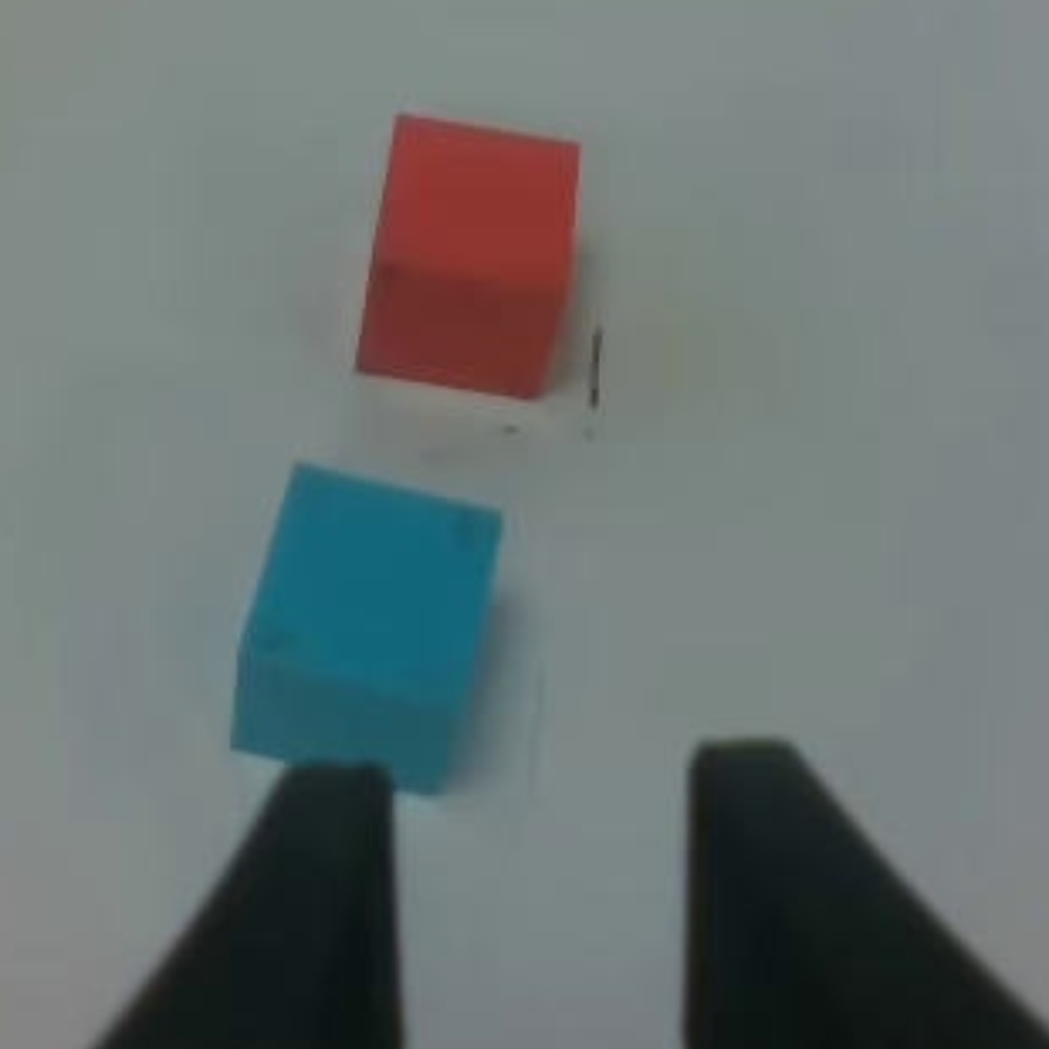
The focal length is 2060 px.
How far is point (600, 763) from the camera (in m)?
0.383
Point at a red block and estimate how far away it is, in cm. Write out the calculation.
Pixel: (472, 248)
Edges: (453, 384), (492, 129)
Span in pixels = √((492 − 453)² + (384 − 129)²) = 258 px
Real span ≈ 5.3 cm
Distance = focal length × real span ÷ span in pixels = 2060 × 5.3 ÷ 258 = 42.3 cm
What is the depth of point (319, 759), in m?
0.370
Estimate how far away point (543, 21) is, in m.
0.508
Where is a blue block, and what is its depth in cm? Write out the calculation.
Pixel: (373, 587)
Edges: (255, 603), (475, 657)
Span in pixels = √((475 − 255)² + (657 − 603)²) = 227 px
Real span ≈ 3.9 cm
Distance = focal length × real span ÷ span in pixels = 2060 × 3.9 ÷ 227 = 35.4 cm
